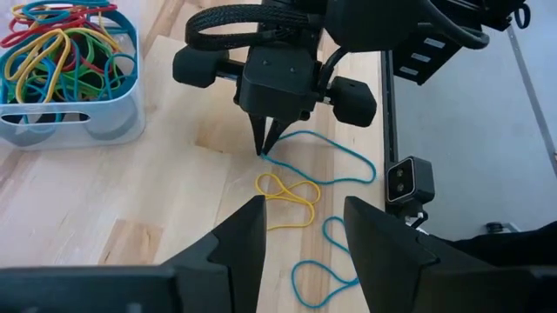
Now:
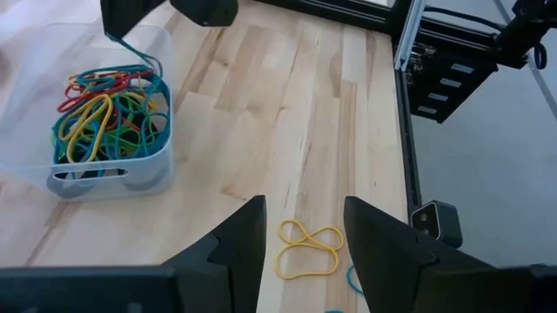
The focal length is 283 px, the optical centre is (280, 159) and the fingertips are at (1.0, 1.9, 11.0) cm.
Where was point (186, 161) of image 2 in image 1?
[157, 110]
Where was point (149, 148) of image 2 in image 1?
[114, 92]
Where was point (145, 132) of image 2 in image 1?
[109, 75]
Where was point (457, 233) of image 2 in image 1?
[430, 187]
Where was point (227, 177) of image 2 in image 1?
[202, 129]
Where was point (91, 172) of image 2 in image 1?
[48, 116]
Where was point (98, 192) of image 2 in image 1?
[58, 140]
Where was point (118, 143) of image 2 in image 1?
[78, 86]
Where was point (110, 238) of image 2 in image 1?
[75, 190]
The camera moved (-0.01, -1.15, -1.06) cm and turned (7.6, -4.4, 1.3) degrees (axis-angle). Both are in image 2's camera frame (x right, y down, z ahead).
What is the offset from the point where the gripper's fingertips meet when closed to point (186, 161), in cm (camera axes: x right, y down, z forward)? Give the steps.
In image 1: (157, 110)
Lens distortion: small
With the camera's turn undone = (157, 110) rotated by (-7.6, 4.4, -1.3) degrees = (183, 151)
Disparity in y = 151 - 161 = -10 px
Pixels from centre = 151 - 159 = -8 px
Depth = (focal length · move down - pixels from centre · move ahead) / disparity = (283 · (-1.15) - (-8) · (-1.06)) / (-10) = (-325.45 - 8.48) / (-10) = -333.93 / (-10) = 33.4 cm
Right of the camera = (x - centre x) · depth / focal length = (186 - 280) · 33.4 / 283 = -11.1 cm
Down from the camera = (y - centre y) · depth / focal length = (161 - 159) · 33.4 / 283 = 0.2 cm
From the fingertips = (right, down, depth) - fingertips = (-11.1, 0.2, 33.4) - (1.0, 1.9, 11.0) = (-12.1, -1.7, 22.4) cm
Between the fingers? no
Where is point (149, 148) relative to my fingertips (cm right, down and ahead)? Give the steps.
In image 1: (114, 92)
Lens distortion: small
With the camera's turn undone = (114, 92) rotated by (-7.6, 4.4, -1.3) degrees = (144, 136)
Disparity in y = 136 - 148 = -12 px
Pixels from centre = 136 - 159 = -23 px
Depth = (focal length · move down - pixels from centre · move ahead) / disparity = (283 · (-1.15) - (-23) · (-1.06)) / (-12) = (-325.45 - 24.38) / (-12) = -349.83 / (-12) = 29.2 cm
Right of the camera = (x - centre x) · depth / focal length = (149 - 280) · 29.2 / 283 = -13.5 cm
Down from the camera = (y - centre y) · depth / focal length = (148 - 159) · 29.2 / 283 = -1.1 cm
From the fingertips = (right, down, depth) - fingertips = (-13.5, -1.1, 29.2) - (1.0, 1.9, 11.0) = (-14.5, -3.0, 18.2) cm
Between the fingers? no
